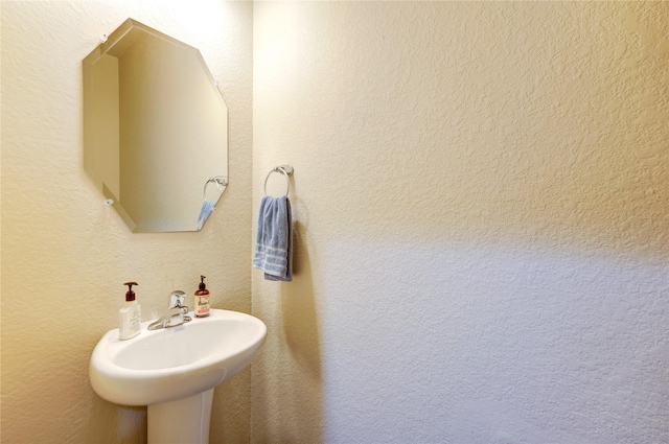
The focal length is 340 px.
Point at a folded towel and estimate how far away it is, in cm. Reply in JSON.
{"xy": [274, 239], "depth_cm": 133.7}
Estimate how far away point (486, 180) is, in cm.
100.8
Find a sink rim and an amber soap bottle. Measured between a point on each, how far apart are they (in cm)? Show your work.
Sink rim: pixel (168, 375), depth ≈ 92.9 cm
Amber soap bottle: pixel (202, 300), depth ≈ 131.4 cm
Gap across the image ≈ 12.9 cm
Depth gap = 131.4 - 92.9 = 38.5 cm
Total distance = √(gap across the image² + depth gap²) = √(12.9² + 38.5²) = 40.6 cm
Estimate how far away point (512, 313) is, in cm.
97.7
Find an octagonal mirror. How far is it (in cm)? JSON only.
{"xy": [154, 130], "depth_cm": 130.0}
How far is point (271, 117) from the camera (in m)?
1.503
